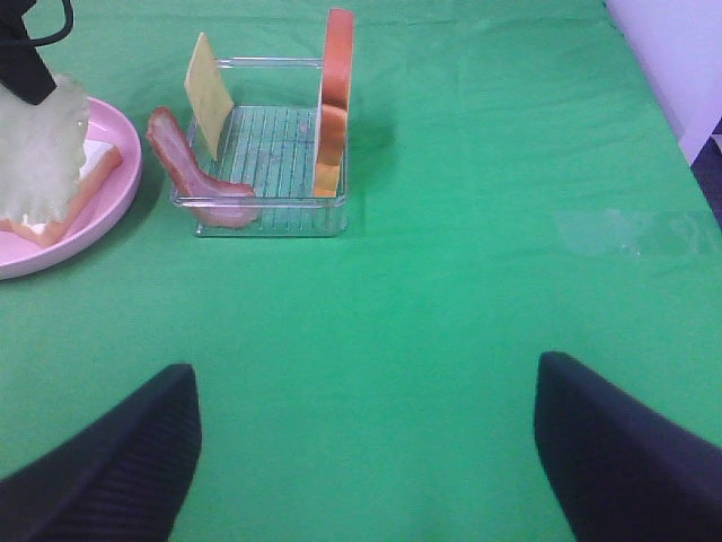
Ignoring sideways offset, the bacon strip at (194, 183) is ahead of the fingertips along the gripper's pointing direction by 0.335 m.
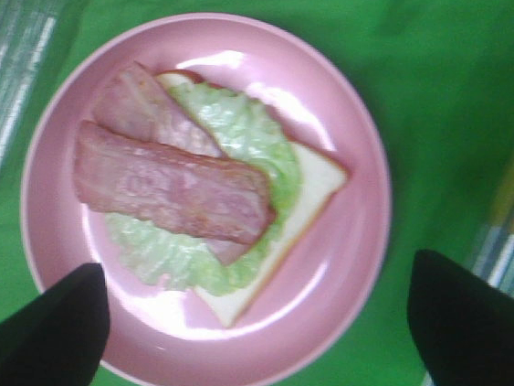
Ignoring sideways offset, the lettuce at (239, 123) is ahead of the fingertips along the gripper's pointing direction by 0.139 m.
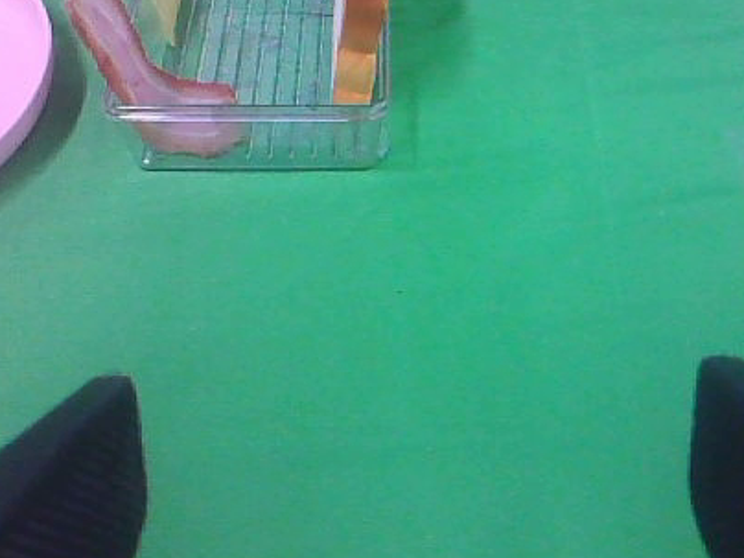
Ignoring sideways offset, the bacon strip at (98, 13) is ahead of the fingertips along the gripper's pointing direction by 0.325 m.
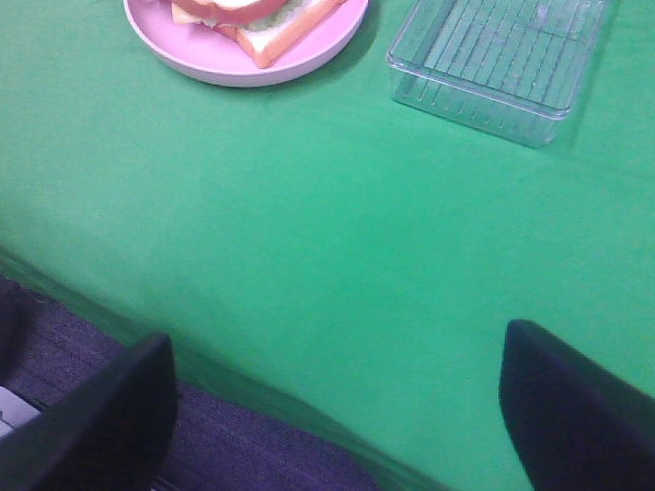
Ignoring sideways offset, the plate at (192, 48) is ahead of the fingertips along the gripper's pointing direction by 0.379 m.
